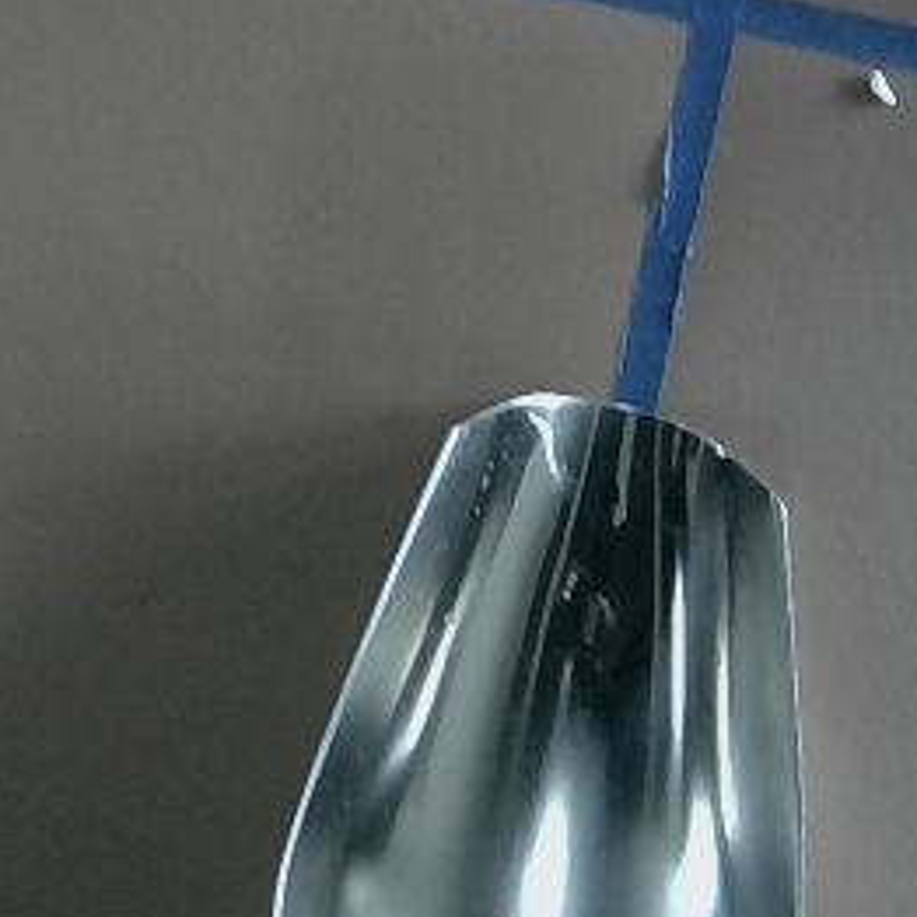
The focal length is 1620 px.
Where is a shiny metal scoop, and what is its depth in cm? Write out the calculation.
Position in the image: (544, 862)
Endpoints: (320, 752), (796, 752)
Apparent size = 796 − 320 = 476 px
Physical size ≈ 9.6 cm
Depth = focal length × physical size ÷ apparent size = 1620 × 9.6 ÷ 476 = 32.7 cm
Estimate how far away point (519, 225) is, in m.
0.351
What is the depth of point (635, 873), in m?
0.318
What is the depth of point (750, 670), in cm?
33.0
